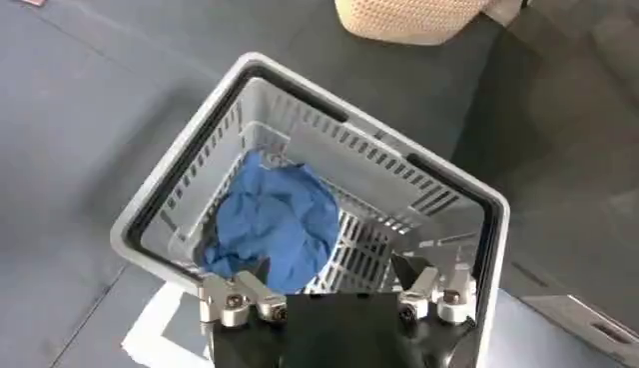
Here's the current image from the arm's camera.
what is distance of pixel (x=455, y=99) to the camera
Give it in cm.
I'd say 78.5 cm.
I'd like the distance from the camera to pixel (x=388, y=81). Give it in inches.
30.0 in, roughly.
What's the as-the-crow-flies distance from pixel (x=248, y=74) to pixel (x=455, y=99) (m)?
Roughly 0.543 m.
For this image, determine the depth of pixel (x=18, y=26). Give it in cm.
About 60.4 cm.
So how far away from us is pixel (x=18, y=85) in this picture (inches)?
About 21.9 in from the camera.
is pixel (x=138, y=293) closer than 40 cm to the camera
no
